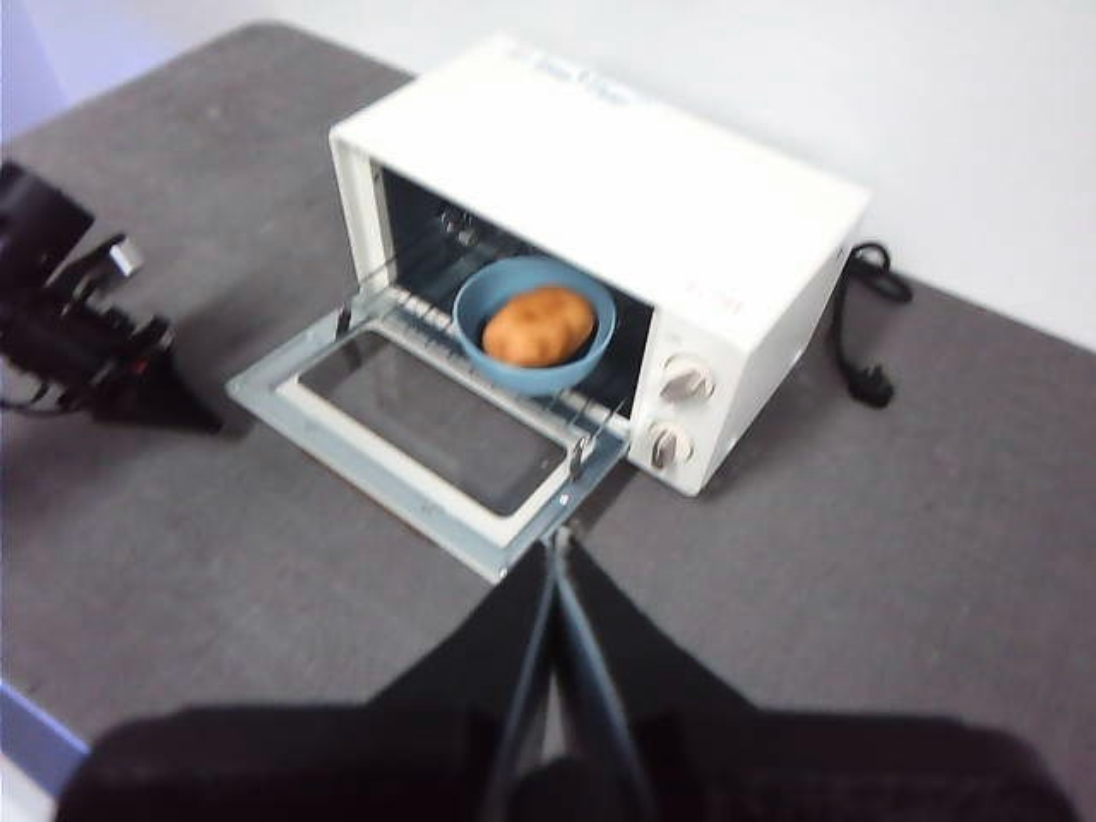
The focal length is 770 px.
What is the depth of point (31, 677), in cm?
51.1
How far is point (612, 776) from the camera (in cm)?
8.2
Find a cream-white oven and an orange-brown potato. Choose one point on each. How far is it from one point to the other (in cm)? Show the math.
Cream-white oven: at (600, 257), depth ≈ 50.9 cm
Orange-brown potato: at (538, 326), depth ≈ 55.2 cm
Difference across the image ≈ 5.8 cm
Depth difference = 55.2 - 50.9 = 4.3 cm
Straight-line distance = √(difference across the image² + depth difference²) = √(5.8² + 4.3²) = 7.2 cm
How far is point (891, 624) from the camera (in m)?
0.589
